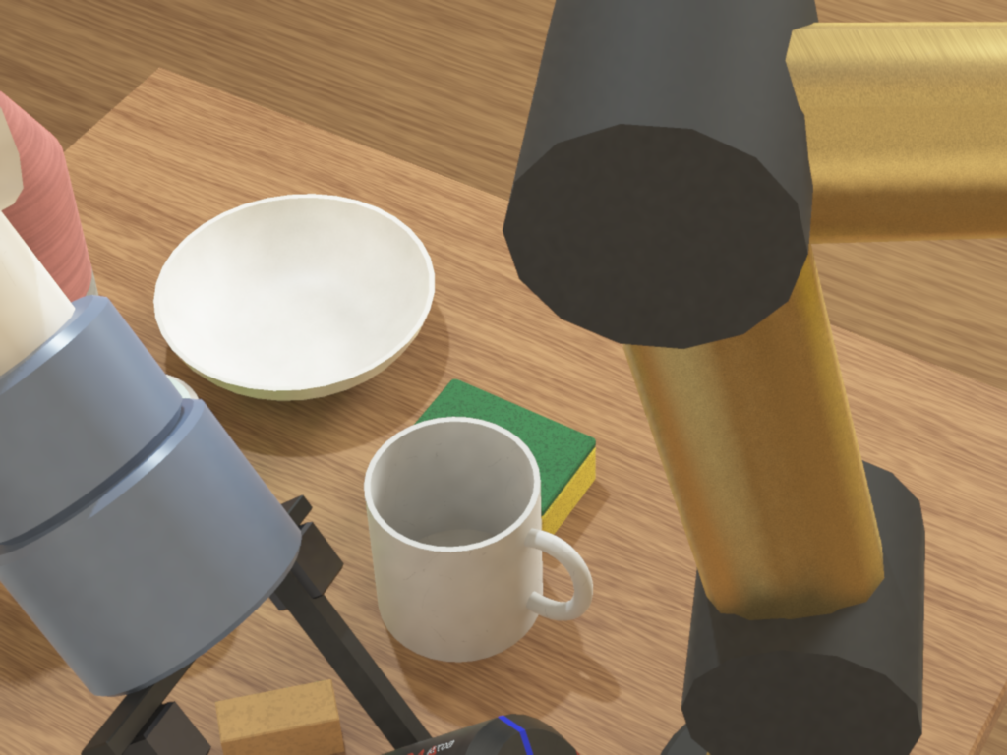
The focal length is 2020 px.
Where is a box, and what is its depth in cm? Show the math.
Pixel: (281, 722)
Edges: (220, 737), (337, 715)
Size in the image = √((337 − 220)² + (737 − 715)²) = 119 px
Actual size ≈ 6.0 cm
Distance from the camera = focal length × actual size / size in the image = 2020 × 6.0 / 119 = 101.8 cm
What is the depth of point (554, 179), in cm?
63.9
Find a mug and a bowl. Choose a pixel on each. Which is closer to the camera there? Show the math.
Mug: pixel (460, 506), depth ≈ 112.6 cm
Bowl: pixel (294, 296), depth ≈ 127.4 cm
Comparison: 112.6 < 127.4
Closer: mug
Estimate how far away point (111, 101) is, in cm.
268.0
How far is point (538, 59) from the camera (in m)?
2.72
